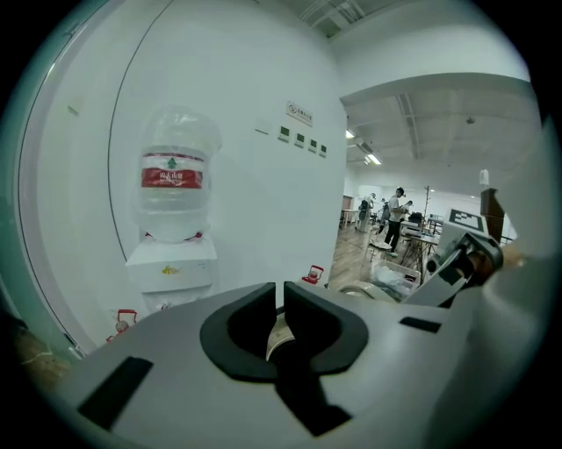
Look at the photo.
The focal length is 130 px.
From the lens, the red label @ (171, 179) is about 0.30 m away.
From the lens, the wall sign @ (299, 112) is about 0.74 m away.
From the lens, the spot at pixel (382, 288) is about 1.32 m away.
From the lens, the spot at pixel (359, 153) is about 3.45 m away.
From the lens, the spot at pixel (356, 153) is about 3.48 m away.
